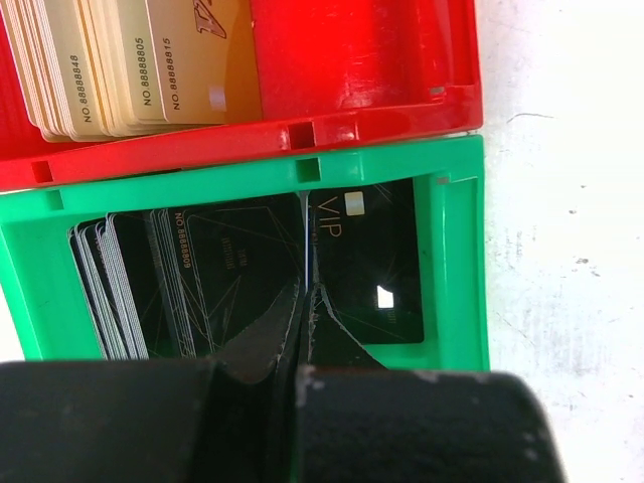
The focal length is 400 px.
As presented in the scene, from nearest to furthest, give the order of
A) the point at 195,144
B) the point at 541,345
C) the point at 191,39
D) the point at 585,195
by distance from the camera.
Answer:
the point at 195,144
the point at 191,39
the point at 585,195
the point at 541,345

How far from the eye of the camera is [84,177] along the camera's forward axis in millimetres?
129

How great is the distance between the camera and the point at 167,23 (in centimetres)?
14.4

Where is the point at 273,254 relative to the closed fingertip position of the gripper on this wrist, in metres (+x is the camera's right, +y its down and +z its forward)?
(-0.017, -0.013, 0.038)

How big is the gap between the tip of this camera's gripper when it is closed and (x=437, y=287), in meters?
0.052

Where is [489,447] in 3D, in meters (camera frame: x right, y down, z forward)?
(0.013, 0.015, 0.030)

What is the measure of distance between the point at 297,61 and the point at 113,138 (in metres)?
0.087

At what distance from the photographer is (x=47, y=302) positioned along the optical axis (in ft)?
0.486

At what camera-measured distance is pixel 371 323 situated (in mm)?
203

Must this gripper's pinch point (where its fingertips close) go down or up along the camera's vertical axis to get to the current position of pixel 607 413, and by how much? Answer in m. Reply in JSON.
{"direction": "down", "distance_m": 0.067}

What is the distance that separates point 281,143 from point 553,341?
0.168m

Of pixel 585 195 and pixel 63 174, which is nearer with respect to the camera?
pixel 63 174

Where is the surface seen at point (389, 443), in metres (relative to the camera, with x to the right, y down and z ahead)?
(0.005, 0.015, 0.030)

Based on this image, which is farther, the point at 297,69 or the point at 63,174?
the point at 297,69

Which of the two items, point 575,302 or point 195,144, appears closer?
point 195,144

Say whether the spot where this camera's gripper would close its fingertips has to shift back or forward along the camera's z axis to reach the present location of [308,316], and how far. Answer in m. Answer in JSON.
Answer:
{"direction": "back", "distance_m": 0.043}

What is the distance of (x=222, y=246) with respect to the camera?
179mm

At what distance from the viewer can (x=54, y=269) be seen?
0.494 ft

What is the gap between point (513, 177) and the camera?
0.584 feet

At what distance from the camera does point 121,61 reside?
147 millimetres

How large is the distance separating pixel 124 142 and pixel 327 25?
10.5cm

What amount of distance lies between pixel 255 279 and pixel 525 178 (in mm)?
132

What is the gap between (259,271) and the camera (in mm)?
187

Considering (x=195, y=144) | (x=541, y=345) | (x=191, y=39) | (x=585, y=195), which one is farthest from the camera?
(x=541, y=345)

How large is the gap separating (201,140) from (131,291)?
0.078 metres

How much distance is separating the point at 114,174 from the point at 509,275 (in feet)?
0.570

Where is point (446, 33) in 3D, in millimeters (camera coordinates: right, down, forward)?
(42, -71, 131)
